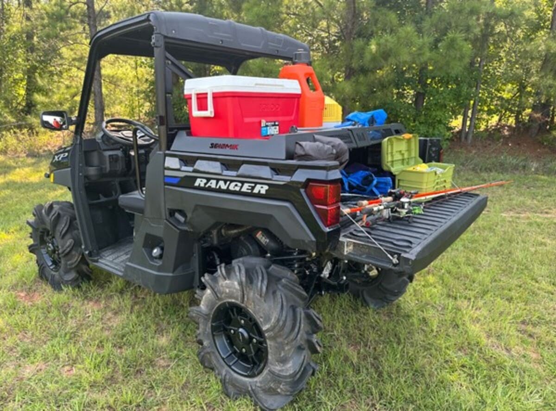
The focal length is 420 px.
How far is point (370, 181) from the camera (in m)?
3.086
